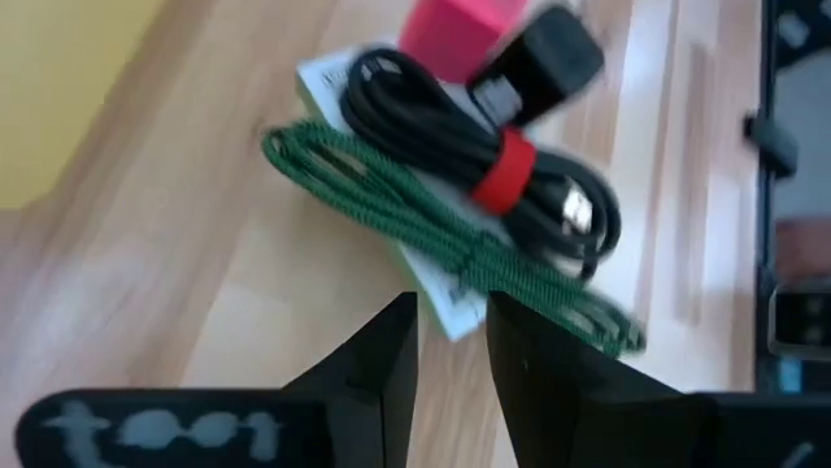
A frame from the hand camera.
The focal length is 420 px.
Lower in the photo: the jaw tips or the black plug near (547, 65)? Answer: The jaw tips
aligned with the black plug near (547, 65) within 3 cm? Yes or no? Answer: No
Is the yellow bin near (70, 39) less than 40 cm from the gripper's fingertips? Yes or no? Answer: Yes
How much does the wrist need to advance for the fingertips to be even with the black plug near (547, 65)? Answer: ~5.8 cm
